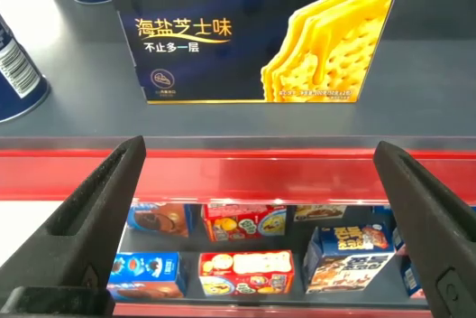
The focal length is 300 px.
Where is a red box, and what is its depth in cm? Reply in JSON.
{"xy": [234, 272], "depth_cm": 45.5}
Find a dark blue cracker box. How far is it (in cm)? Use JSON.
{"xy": [149, 274], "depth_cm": 45.7}
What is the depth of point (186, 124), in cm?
20.9
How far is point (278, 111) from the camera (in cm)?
21.4
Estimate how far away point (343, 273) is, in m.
0.446
